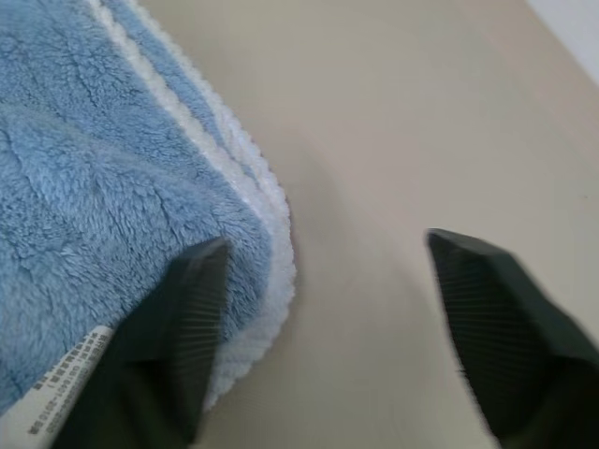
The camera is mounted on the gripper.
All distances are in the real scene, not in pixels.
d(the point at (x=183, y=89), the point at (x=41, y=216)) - 2 in.
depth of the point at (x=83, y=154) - 4 in.
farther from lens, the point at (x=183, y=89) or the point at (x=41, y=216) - The point at (x=183, y=89).
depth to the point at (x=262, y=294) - 4 in.
